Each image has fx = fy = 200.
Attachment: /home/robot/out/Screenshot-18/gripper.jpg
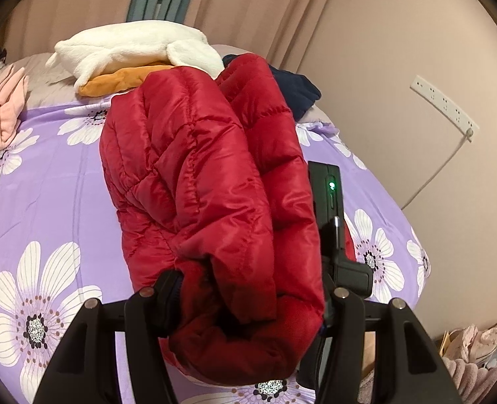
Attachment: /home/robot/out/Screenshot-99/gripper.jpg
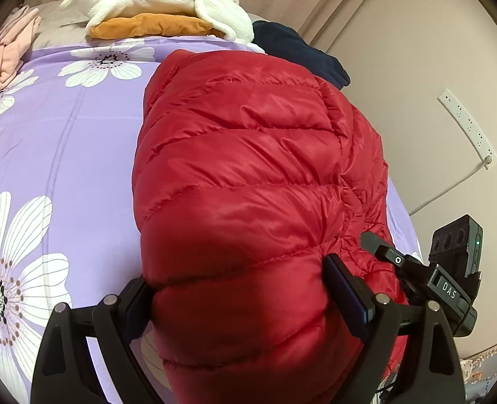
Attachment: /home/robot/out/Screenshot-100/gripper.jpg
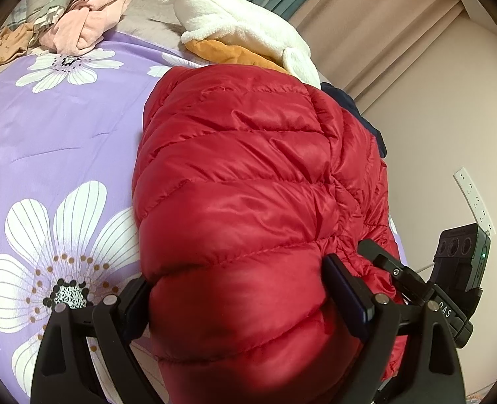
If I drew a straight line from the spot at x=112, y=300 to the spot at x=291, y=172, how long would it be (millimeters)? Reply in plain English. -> Straight-line distance, the spot at x=112, y=300 to the spot at x=291, y=172: 107 millimeters.
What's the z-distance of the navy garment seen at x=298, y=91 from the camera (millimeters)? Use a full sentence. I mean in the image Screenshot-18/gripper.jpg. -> The navy garment seen at x=298, y=91 has a depth from the camera of 541 millimeters.
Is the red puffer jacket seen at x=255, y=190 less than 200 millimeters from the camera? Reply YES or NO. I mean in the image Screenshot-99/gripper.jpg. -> YES
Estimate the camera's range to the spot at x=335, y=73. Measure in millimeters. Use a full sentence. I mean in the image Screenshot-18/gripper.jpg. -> From the lens, the spot at x=335, y=73 is about 1117 millimeters away.
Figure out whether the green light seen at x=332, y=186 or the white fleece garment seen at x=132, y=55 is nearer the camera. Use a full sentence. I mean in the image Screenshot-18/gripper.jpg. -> Between the white fleece garment seen at x=132, y=55 and the green light seen at x=332, y=186, the one more in the foreground is the green light.
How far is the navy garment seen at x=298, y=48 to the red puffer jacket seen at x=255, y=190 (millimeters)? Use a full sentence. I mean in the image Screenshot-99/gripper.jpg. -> As the crow flies, the navy garment seen at x=298, y=48 to the red puffer jacket seen at x=255, y=190 is 552 millimeters.
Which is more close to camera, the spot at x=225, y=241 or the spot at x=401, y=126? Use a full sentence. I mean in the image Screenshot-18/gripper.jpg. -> Checking the spot at x=225, y=241 against the spot at x=401, y=126, the one with less depth is the spot at x=225, y=241.
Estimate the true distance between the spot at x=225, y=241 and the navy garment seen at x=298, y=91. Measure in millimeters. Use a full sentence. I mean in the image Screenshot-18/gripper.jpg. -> The distance from the spot at x=225, y=241 to the navy garment seen at x=298, y=91 is 604 millimeters.
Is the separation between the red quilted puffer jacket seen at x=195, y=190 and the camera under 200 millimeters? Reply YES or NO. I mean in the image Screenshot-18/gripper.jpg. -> YES
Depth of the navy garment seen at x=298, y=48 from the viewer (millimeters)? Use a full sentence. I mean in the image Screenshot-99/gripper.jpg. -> Along the camera's viewing axis, the navy garment seen at x=298, y=48 is 425 millimeters out.
